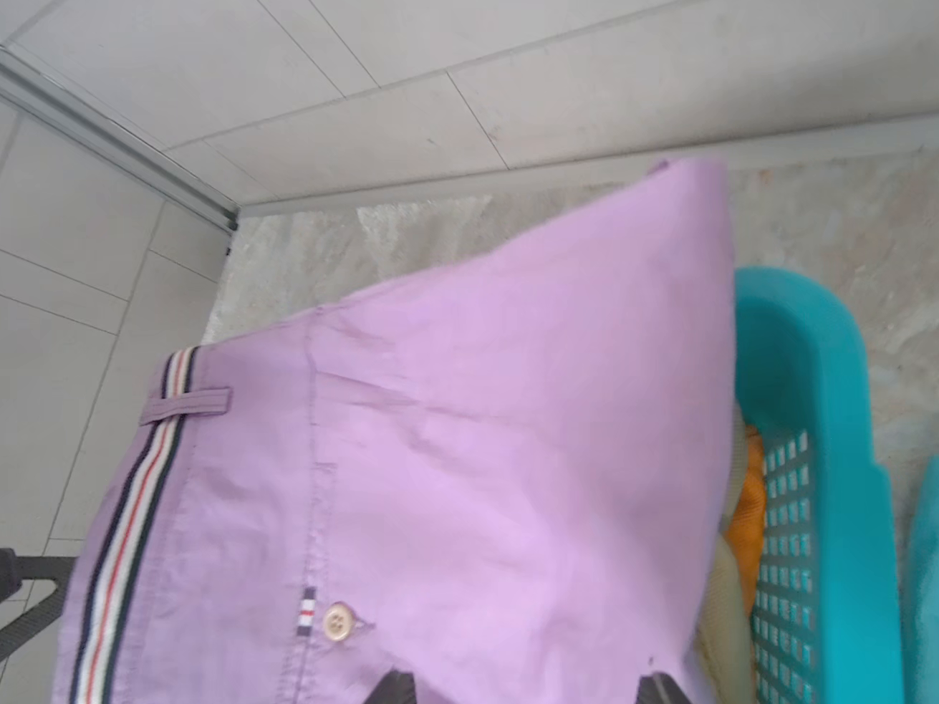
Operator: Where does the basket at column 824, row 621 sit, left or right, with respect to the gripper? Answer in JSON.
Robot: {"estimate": "right"}
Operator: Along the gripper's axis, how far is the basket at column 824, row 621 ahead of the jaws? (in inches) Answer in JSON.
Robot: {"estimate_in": 1.2}
